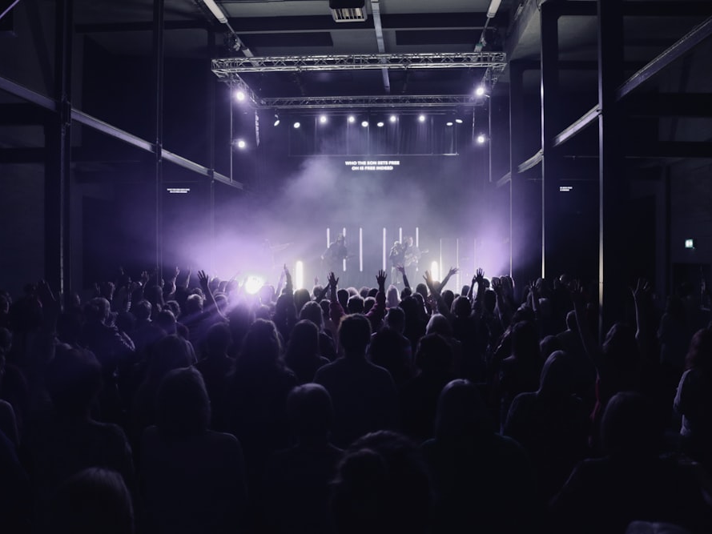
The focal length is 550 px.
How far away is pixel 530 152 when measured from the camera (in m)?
16.2

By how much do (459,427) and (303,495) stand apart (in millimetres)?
636

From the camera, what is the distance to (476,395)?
2044mm

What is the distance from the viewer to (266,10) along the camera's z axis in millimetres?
12734

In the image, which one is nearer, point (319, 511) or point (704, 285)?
point (319, 511)

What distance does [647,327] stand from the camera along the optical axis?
4045mm

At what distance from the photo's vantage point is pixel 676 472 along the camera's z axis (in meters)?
1.87

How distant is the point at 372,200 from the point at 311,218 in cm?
226

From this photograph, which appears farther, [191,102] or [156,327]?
[191,102]

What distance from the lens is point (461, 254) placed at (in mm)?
19175

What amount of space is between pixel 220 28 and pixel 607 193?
10.6 meters

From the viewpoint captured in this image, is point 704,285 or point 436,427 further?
point 704,285

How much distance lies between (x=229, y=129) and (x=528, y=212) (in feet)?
28.5

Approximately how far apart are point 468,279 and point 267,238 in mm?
7010

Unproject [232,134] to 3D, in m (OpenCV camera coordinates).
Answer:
(-3.68, -3.95, 16.55)

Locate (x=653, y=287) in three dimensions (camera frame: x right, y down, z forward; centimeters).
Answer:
(772, 52, 1415)

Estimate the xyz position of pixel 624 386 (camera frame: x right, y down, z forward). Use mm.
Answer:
(1534, 682, 3116)

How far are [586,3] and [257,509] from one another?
10413 millimetres

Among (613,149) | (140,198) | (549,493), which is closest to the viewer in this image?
(549,493)

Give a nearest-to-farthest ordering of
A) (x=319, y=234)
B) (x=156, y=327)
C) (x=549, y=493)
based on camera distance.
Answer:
(x=549, y=493) < (x=156, y=327) < (x=319, y=234)

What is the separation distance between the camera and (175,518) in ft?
7.00

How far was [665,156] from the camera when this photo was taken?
30.7 feet

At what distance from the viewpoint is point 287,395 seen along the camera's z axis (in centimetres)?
295
